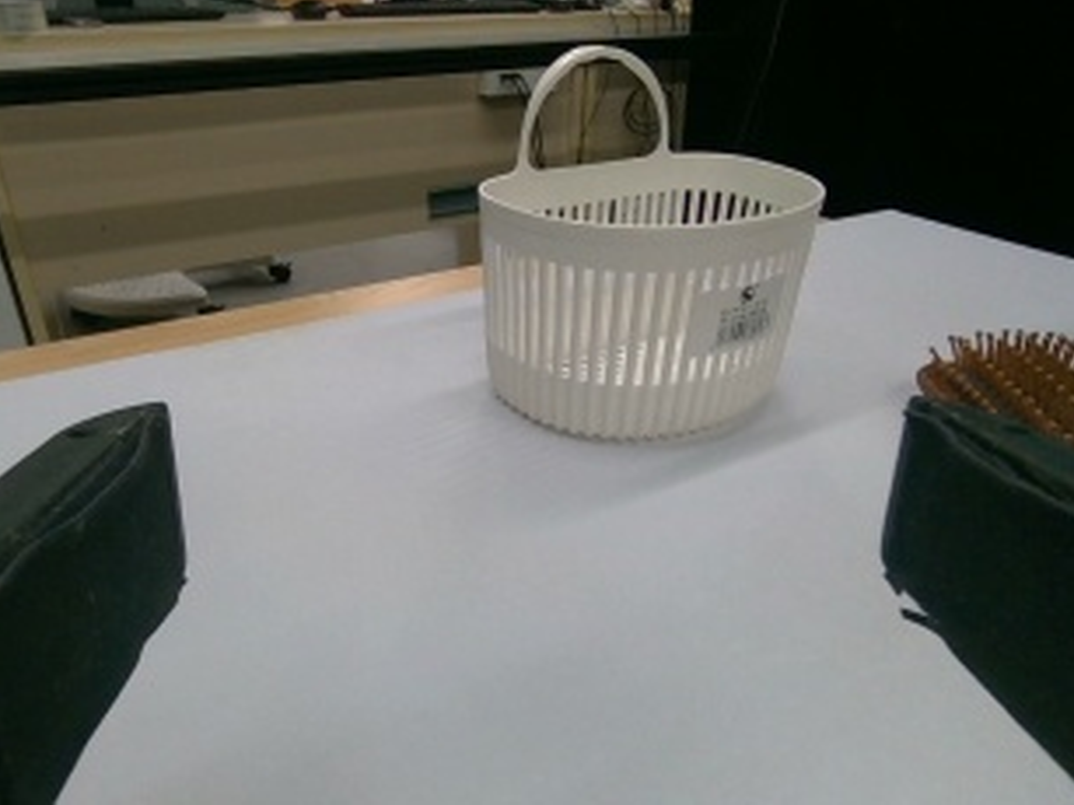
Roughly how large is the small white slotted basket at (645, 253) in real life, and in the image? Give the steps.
Physical size ≈ 14.3 cm
Opposite edges: (481, 212), (796, 293)
Apparent size = √((796 - 481)² + (293 - 212)²) = 325 px
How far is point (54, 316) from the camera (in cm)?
147.2
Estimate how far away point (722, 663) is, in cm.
23.1
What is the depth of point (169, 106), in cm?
131.9
